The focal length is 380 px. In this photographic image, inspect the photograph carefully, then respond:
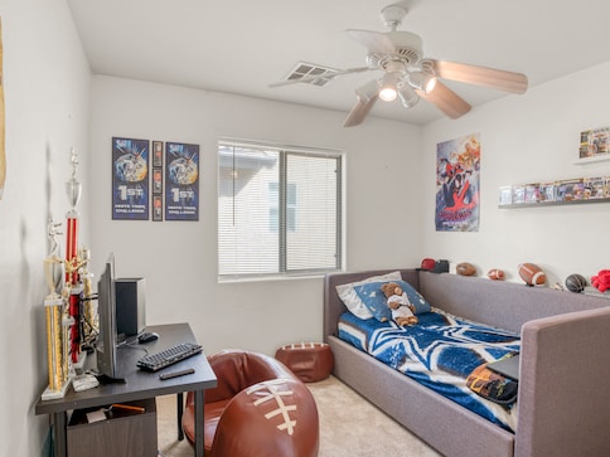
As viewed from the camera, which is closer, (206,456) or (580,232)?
(206,456)

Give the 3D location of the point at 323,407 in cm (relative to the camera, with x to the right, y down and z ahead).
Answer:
(15, 138, 289)

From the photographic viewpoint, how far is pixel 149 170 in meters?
3.20

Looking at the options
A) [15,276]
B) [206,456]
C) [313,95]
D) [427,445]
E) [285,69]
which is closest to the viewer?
[15,276]

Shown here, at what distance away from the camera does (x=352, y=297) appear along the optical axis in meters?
3.50

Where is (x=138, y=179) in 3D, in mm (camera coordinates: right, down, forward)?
(-1313, -386, 3173)

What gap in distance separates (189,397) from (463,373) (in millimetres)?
1688

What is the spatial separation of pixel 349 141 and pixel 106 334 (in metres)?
2.92

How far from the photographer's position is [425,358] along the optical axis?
2456 millimetres

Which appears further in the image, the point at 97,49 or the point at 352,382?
the point at 352,382

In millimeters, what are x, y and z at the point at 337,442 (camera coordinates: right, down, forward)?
(213, 1379, 2407)

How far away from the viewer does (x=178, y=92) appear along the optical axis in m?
3.29

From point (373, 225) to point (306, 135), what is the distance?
3.79ft

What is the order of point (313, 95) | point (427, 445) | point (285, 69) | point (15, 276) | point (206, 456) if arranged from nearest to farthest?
1. point (15, 276)
2. point (206, 456)
3. point (427, 445)
4. point (285, 69)
5. point (313, 95)

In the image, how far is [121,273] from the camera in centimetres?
315

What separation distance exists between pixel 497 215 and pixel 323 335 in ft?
6.49

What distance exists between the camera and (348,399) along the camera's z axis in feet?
9.85

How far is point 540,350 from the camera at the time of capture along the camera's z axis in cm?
165

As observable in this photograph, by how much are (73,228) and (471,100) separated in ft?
10.5

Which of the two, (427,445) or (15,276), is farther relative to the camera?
(427,445)

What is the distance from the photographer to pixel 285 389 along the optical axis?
6.46ft

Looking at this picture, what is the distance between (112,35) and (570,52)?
2898mm

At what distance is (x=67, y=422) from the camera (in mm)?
1515
